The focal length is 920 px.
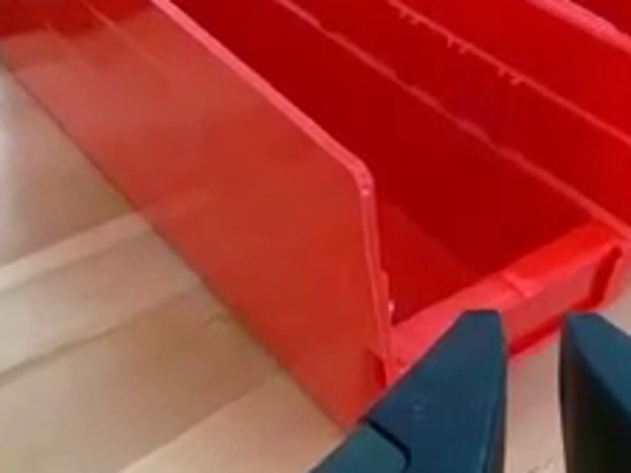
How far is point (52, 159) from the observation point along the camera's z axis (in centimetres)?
36.7

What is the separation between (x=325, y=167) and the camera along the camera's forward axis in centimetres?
20.2

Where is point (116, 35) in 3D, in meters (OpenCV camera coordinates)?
(-0.058, -0.060, 0.276)

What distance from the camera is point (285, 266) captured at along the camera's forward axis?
246 mm

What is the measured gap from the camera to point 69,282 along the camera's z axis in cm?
31.3

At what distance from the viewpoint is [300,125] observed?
0.203 metres

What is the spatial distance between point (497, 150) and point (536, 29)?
4.5 centimetres

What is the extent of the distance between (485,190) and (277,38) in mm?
121

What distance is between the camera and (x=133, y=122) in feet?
0.986

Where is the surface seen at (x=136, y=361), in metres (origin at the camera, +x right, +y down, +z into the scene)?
(-0.053, 0.038, 0.287)

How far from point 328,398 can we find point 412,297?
6.5 cm

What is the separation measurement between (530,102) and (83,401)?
6.32 inches

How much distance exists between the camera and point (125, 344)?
0.292m

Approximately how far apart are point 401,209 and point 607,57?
0.385 ft

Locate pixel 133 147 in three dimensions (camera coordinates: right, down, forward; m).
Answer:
(-0.059, -0.030, 0.313)

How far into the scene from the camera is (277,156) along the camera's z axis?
0.720 feet

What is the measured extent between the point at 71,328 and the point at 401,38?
0.478 feet

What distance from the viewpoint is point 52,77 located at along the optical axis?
0.357m
